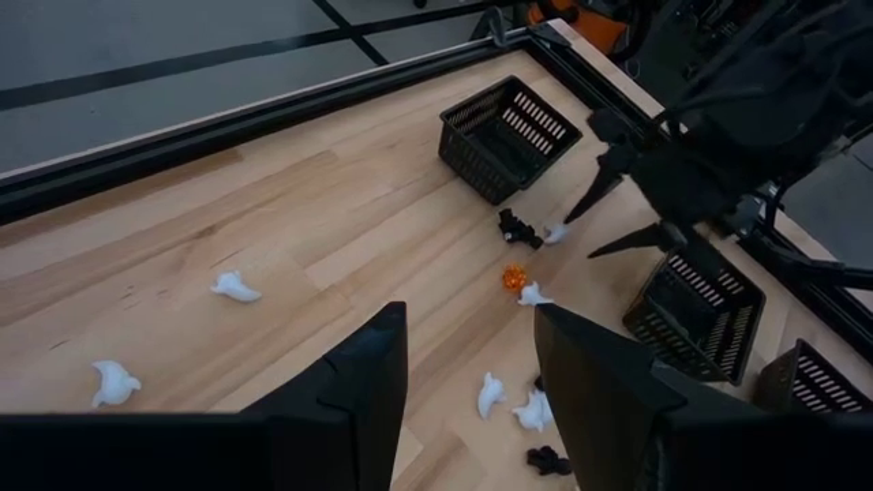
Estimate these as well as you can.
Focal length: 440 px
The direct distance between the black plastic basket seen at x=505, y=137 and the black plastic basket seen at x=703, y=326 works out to thirty-two centimetres.
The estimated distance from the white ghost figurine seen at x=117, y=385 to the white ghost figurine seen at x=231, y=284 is nine centimetres.
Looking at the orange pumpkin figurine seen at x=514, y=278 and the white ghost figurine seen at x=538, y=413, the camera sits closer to the white ghost figurine.
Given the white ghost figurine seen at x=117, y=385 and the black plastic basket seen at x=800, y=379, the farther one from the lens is the black plastic basket.
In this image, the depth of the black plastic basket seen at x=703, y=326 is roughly fifty centimetres.
